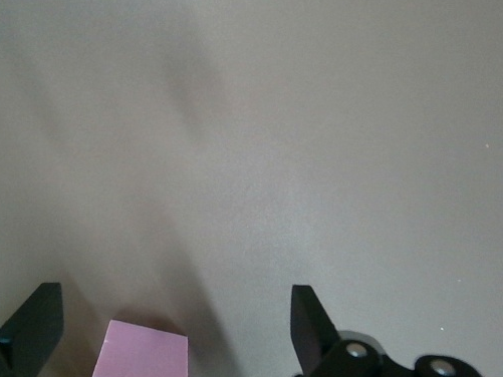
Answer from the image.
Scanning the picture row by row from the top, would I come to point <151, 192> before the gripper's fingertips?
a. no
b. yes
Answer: b. yes
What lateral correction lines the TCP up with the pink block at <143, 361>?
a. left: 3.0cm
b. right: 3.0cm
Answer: a. left: 3.0cm
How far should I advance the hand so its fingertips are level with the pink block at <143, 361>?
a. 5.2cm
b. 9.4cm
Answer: b. 9.4cm
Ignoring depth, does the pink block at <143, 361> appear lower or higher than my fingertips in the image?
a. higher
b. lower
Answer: b. lower
